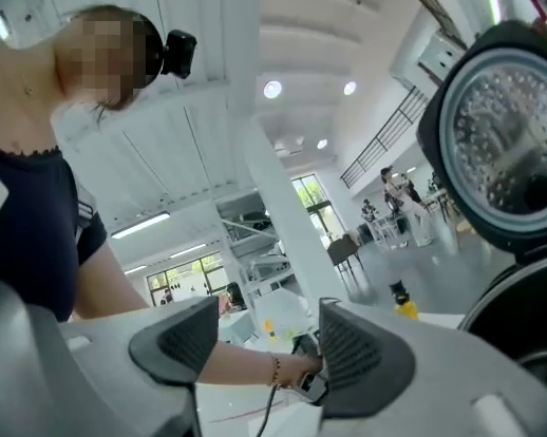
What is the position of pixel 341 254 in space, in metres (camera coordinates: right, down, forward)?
(1.196, 0.637, 2.643)

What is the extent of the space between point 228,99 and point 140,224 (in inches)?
89.49

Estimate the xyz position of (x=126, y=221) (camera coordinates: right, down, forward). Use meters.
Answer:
(-2.866, 0.049, 2.416)

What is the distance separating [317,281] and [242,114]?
5.706 ft

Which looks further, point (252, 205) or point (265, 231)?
point (252, 205)

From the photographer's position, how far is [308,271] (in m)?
1.09

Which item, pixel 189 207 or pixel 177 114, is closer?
pixel 177 114

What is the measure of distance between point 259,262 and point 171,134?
181.0 centimetres

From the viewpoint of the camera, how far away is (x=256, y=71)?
1.10 m

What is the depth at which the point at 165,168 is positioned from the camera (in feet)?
6.44

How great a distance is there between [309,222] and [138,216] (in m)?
3.13

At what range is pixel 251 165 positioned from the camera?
141.1 cm

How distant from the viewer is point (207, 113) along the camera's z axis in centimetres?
153.4

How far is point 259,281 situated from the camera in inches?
60.55

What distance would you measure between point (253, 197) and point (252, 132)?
0.67 m

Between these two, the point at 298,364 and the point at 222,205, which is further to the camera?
the point at 222,205

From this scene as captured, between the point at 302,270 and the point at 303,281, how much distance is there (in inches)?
3.66

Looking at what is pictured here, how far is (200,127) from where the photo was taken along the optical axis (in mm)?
1657

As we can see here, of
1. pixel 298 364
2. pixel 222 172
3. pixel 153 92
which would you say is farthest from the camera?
pixel 222 172

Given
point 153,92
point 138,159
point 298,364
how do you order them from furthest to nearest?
point 138,159 > point 153,92 > point 298,364

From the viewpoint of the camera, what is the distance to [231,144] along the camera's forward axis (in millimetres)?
2124

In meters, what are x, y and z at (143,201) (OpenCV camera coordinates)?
(-2.245, -0.305, 2.263)

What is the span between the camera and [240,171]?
2552 millimetres
